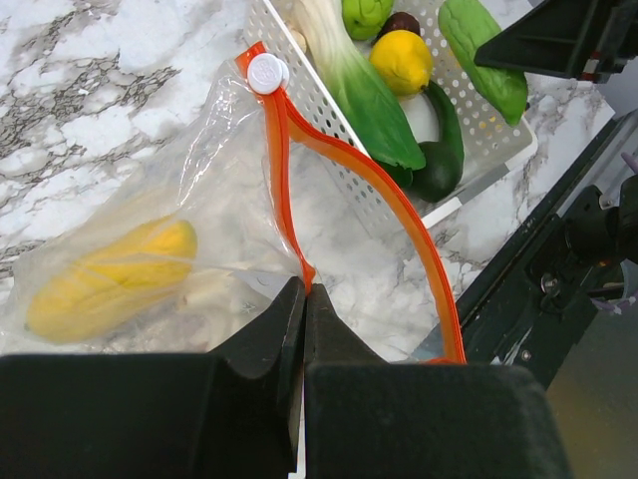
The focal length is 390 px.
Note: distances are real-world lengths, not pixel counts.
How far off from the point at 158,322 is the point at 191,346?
1.39 inches

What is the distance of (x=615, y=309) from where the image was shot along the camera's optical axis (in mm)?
513

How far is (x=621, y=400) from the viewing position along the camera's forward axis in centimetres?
48.6

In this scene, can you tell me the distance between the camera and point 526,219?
0.51 m

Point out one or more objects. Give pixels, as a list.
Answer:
- white slider (267, 72)
- zipper (379, 185)
- zip-top bag (219, 150)

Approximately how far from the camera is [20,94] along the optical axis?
0.34 meters

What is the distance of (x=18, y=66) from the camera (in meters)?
0.34

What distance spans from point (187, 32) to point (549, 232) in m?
0.50

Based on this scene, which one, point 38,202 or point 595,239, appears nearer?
point 38,202

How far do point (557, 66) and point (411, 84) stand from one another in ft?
0.50

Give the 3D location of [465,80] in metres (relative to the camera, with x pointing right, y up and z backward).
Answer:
(0.168, 0.192, -0.454)

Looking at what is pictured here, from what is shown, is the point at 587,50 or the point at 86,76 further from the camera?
the point at 86,76

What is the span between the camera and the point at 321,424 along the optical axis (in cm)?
2.9

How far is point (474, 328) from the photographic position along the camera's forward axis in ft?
1.45

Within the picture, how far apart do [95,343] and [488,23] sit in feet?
1.40

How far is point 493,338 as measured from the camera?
0.45 metres

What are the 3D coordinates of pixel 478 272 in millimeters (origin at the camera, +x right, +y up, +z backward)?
(186, -34, -461)
